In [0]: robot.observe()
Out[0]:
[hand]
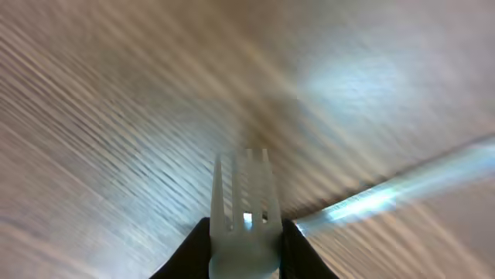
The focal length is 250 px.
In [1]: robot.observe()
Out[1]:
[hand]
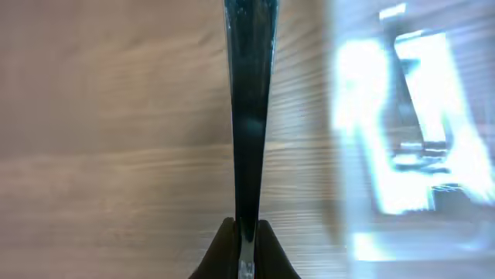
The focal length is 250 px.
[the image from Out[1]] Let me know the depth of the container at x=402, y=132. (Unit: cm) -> 25.6
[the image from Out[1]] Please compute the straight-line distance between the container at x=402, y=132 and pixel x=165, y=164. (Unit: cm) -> 25.6
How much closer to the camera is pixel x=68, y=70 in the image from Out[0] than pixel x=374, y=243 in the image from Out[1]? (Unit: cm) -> 15.6
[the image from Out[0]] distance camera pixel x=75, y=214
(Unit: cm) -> 13.8
